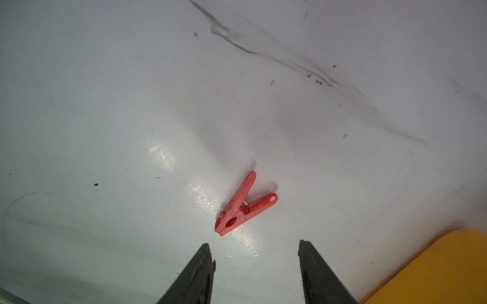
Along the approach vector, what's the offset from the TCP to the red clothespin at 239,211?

4 cm.

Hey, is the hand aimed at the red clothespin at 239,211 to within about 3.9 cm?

Yes.

